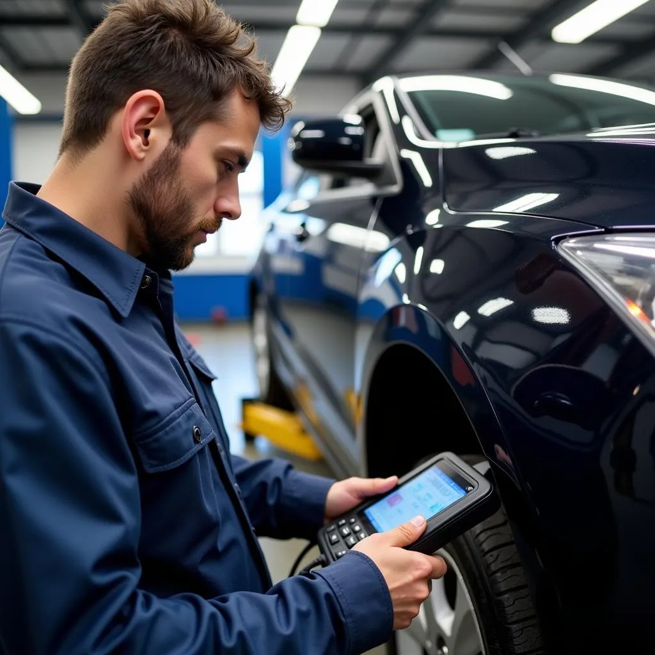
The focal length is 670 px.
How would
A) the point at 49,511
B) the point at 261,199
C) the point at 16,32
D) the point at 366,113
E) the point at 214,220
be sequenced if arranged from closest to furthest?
1. the point at 49,511
2. the point at 214,220
3. the point at 366,113
4. the point at 16,32
5. the point at 261,199

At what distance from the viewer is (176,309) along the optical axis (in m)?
9.84

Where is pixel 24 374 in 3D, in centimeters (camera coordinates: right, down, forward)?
(-27, 4, 60)

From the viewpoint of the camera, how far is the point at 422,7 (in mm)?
7906

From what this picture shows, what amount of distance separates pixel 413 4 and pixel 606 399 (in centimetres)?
818

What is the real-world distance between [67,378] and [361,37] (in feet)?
30.1

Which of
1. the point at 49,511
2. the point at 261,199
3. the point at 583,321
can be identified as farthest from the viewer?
the point at 261,199

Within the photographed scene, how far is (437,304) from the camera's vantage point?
1.01 m

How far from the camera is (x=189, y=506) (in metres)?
0.77

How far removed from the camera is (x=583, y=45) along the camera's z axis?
9.50m

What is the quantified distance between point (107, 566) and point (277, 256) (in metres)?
1.90

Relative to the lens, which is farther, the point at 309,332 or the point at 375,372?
the point at 309,332

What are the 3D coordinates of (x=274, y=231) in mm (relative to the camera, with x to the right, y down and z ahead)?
(-207, -374, 2600)

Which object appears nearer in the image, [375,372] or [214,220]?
[214,220]

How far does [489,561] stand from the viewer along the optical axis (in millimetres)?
879

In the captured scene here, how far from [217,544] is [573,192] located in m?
0.65

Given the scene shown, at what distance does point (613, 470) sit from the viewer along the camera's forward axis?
69 cm

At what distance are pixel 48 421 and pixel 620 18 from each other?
9.51 meters

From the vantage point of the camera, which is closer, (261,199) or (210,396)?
(210,396)

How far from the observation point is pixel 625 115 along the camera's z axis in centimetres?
158

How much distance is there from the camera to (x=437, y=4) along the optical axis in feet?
25.0

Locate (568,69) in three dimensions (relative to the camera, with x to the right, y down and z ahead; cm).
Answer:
(388, -414, 1074)

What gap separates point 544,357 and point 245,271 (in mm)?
9472
